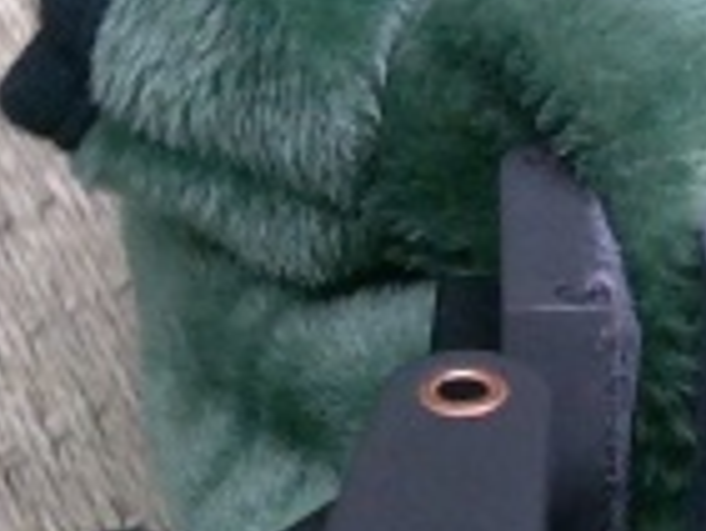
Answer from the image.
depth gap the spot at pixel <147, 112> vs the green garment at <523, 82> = 2.1 cm
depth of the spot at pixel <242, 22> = 12.1 cm
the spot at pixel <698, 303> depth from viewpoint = 8.8 cm
